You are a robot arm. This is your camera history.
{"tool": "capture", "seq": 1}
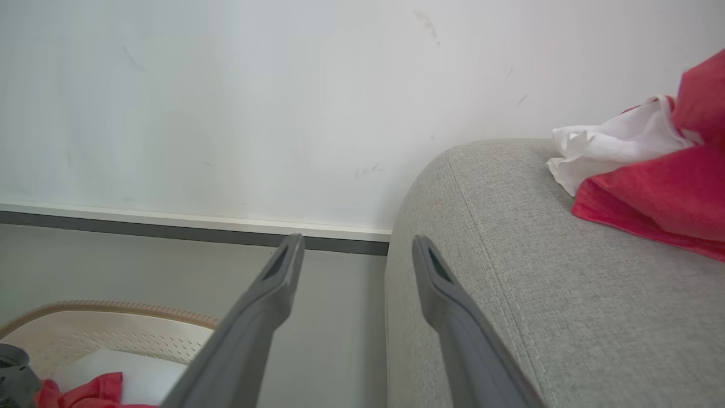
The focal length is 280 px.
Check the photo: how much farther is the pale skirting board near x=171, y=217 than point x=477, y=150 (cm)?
28.0 cm

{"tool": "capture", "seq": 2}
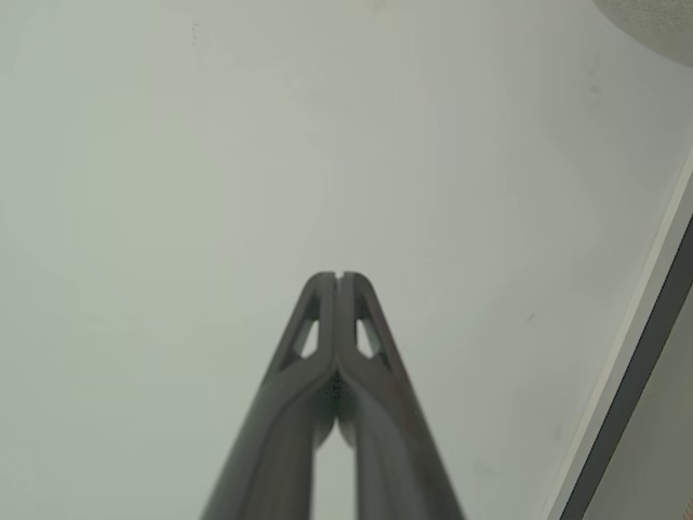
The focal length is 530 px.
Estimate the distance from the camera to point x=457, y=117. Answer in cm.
54.0 cm

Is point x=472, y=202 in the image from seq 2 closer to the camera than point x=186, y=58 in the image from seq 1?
no

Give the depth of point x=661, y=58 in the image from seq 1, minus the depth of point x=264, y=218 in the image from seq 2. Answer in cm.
-23.7 cm

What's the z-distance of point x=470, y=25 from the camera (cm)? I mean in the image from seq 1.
34.7 cm

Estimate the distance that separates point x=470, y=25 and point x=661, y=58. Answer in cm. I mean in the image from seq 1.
27.6 cm

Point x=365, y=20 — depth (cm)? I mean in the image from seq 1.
35.0 cm

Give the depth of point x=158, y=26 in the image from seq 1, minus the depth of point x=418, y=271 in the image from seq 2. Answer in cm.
-26.1 cm

